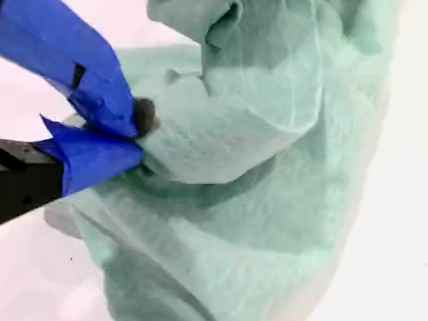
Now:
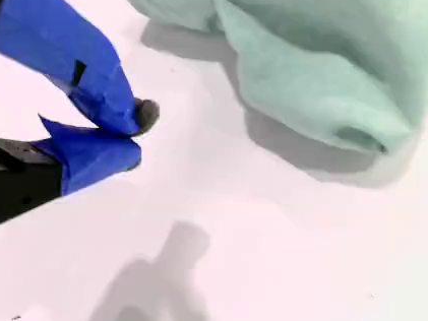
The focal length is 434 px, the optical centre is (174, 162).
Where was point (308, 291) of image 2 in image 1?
out of view
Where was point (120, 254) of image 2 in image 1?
out of view
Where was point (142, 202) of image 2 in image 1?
out of view
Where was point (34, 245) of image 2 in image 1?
out of view
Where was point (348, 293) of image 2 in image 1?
out of view
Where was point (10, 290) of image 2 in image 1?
out of view
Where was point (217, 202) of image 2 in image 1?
out of view
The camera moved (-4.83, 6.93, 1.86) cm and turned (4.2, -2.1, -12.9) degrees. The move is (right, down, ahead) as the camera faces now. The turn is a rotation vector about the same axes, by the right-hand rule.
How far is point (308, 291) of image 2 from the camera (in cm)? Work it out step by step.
Same point in image 1: out of view, so can't triangulate
Estimated depth ≈ 12.1 cm
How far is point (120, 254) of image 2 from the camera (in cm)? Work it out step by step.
Same point in image 1: out of view, so can't triangulate
Estimated depth ≈ 15.8 cm
